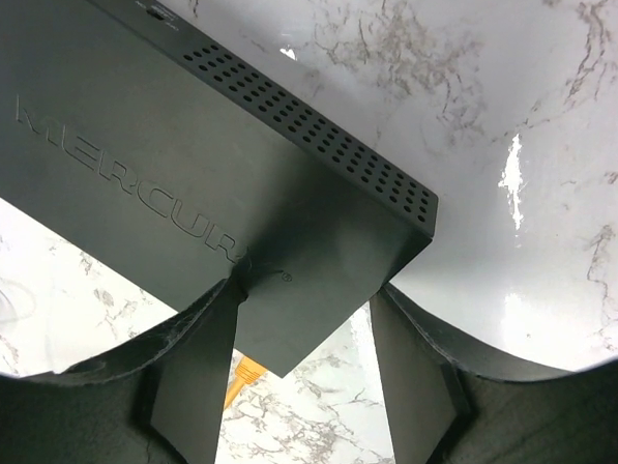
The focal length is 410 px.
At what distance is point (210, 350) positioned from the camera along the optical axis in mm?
108

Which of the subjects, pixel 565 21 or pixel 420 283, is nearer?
pixel 565 21

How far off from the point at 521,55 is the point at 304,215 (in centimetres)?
7.3

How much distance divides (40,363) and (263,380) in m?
0.199

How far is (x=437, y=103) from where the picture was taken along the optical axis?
0.118 metres

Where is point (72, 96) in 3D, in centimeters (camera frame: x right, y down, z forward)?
(-7.4, -4.2, 12.6)

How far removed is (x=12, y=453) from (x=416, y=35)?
0.391 feet

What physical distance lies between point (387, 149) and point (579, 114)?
53 mm

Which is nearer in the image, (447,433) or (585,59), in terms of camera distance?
(447,433)

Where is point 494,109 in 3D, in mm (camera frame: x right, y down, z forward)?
(53, -35, 114)

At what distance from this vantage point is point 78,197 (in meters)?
0.150

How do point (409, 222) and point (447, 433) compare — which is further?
point (409, 222)

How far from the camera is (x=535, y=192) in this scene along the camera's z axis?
0.124 m

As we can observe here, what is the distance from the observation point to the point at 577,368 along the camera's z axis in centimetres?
15.6

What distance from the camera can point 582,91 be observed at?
0.346ft

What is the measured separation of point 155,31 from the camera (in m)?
0.113

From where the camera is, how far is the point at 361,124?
0.422 ft

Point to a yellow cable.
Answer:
(244,376)

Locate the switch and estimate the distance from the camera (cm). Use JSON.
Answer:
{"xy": [185, 158], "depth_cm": 12.6}
